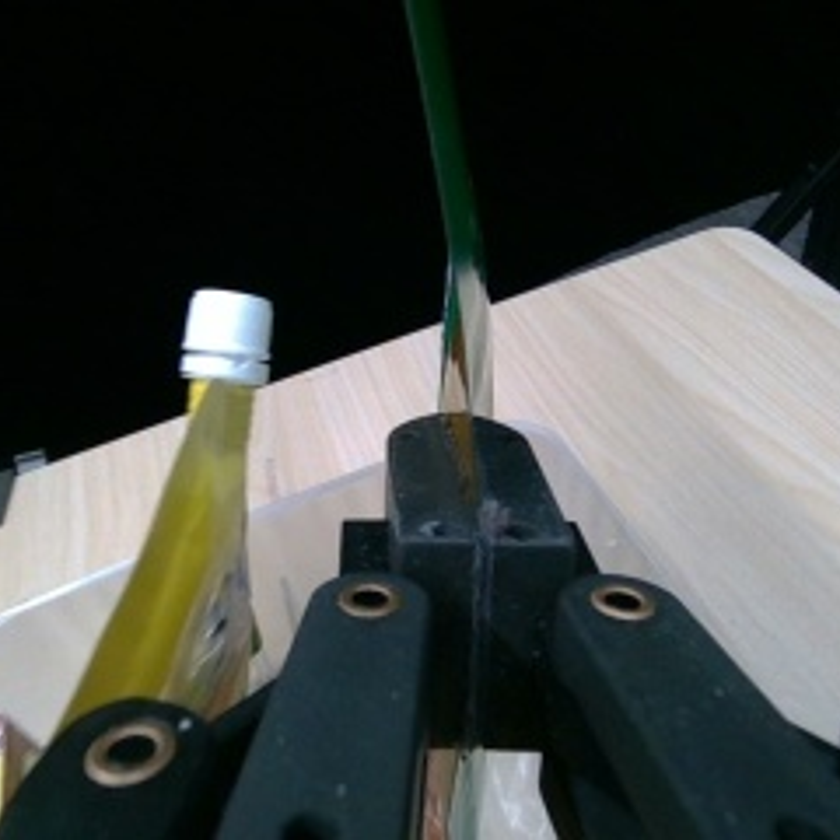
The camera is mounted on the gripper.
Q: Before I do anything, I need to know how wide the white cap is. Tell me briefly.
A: Looks like 0.019 m.
